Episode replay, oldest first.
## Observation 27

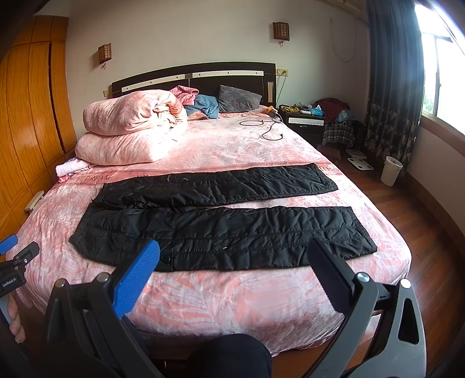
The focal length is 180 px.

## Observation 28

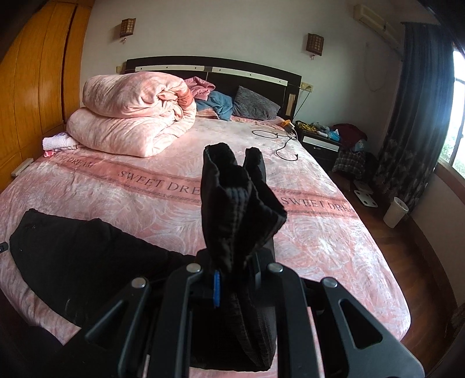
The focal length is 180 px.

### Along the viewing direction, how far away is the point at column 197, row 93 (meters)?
1.38 m

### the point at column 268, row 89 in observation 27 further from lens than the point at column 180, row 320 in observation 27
yes

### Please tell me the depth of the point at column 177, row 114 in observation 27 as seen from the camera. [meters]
1.07 m

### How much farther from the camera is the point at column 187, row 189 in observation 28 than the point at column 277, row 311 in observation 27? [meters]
0.28 m

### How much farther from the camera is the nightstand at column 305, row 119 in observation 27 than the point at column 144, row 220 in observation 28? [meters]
1.34 m

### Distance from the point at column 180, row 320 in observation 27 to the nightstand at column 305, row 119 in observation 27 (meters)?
2.03 m

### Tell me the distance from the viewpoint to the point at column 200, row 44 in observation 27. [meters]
1.50 m

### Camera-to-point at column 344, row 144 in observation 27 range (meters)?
2.08 m

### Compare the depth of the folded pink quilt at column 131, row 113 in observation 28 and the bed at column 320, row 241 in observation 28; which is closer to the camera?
the bed

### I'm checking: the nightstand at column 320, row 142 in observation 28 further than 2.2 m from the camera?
no

